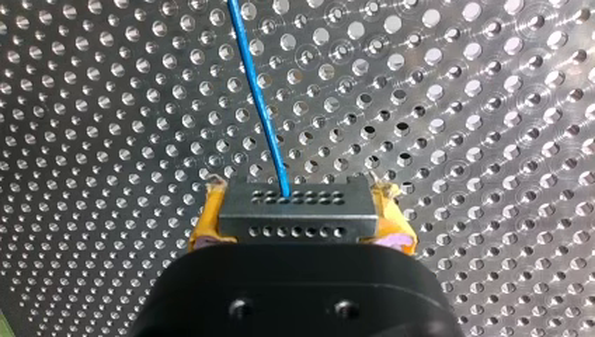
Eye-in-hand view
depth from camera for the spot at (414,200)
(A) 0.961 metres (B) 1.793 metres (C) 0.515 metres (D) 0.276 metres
(D) 0.276 metres
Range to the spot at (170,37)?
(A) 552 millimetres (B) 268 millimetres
(B) 268 millimetres
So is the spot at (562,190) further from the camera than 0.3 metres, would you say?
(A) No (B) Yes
(A) No
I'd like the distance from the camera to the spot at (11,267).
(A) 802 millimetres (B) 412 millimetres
(B) 412 millimetres
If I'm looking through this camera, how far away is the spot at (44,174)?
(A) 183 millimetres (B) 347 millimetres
(B) 347 millimetres
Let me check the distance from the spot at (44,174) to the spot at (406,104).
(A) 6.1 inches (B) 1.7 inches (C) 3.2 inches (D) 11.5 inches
(D) 11.5 inches
